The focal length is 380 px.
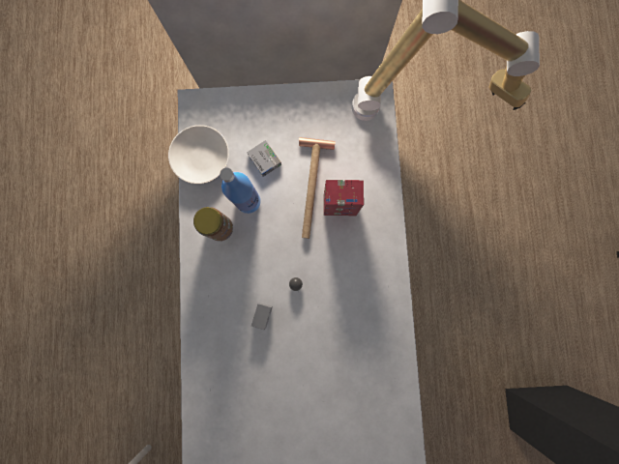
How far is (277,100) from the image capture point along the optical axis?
47.19 inches

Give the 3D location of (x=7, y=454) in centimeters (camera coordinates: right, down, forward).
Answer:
(-139.0, 102.5, 174.3)

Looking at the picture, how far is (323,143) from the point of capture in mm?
1153

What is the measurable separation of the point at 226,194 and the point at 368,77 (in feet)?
1.716

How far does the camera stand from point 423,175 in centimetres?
189.6

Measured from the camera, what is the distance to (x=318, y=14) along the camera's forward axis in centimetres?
111.9

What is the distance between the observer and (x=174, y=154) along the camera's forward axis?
1151 millimetres

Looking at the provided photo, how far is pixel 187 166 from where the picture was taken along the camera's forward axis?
3.826ft

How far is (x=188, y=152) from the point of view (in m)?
1.174

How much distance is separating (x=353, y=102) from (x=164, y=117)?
1.188 meters

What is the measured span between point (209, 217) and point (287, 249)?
10.20 inches

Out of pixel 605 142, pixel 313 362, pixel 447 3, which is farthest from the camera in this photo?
pixel 605 142

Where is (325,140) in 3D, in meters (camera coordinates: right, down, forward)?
(0.049, -0.279, 1.157)

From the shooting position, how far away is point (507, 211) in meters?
1.872

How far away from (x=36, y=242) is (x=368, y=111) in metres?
1.731

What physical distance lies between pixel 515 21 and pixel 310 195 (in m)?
1.706

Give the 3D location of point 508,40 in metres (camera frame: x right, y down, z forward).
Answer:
(0.430, -0.415, 0.820)

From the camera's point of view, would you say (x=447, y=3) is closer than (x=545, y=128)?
Yes

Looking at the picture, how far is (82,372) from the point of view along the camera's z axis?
1786 millimetres

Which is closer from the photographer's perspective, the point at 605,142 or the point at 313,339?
the point at 313,339

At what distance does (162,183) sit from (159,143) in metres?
0.208

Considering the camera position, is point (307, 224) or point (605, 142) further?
point (605, 142)

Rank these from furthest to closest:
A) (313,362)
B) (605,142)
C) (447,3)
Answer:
(605,142), (313,362), (447,3)
